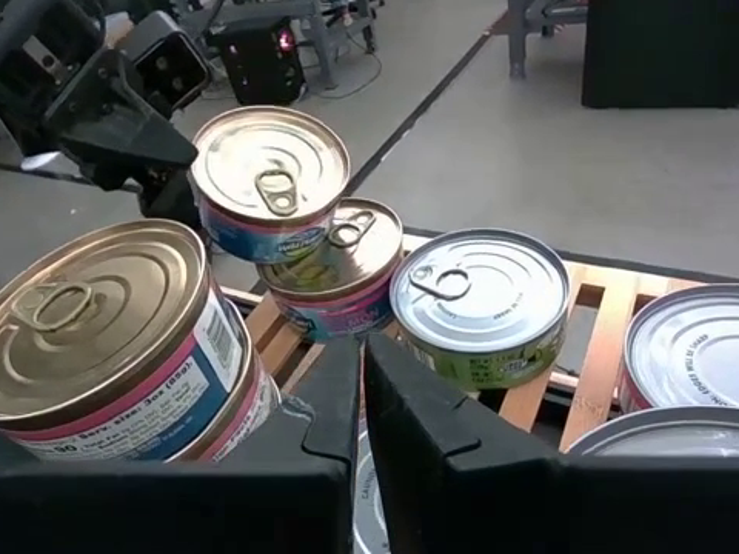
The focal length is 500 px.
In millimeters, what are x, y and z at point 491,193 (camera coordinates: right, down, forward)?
(528, -368, 2247)

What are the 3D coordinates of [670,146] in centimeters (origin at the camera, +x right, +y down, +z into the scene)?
(127.4, -55.5, 224.2)

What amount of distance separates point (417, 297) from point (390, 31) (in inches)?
169.44

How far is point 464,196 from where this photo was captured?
227.0 centimetres

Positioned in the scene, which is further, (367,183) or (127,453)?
(367,183)

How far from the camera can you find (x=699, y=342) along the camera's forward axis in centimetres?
21.7

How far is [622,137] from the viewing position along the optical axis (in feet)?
7.747

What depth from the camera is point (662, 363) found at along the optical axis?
0.696 feet

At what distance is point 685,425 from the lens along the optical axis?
18.8cm

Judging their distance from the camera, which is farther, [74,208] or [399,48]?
[399,48]

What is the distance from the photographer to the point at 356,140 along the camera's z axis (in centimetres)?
285.8

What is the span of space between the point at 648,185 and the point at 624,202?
0.148m

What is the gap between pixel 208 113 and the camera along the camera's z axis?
11.311ft

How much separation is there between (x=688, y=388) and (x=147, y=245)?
0.689 ft

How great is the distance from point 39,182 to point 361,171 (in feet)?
7.600

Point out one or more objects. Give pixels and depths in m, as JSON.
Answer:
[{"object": "green-labelled tin", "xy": [478, 308], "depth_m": 0.245}, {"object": "tilted tin", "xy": [270, 176], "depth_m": 0.251}, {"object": "pink-banded tin", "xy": [331, 270], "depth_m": 0.265}]

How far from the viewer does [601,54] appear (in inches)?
94.57

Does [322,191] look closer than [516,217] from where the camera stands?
Yes
